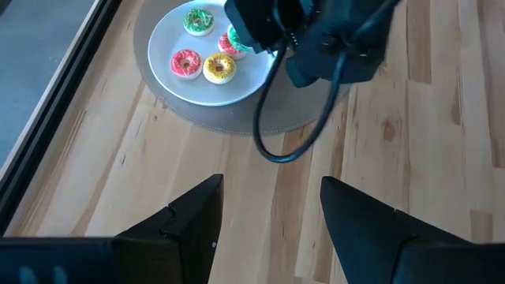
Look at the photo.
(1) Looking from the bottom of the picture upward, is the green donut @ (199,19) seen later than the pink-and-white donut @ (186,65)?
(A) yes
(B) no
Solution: (A) yes
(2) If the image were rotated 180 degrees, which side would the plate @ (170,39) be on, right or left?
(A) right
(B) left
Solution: (A) right
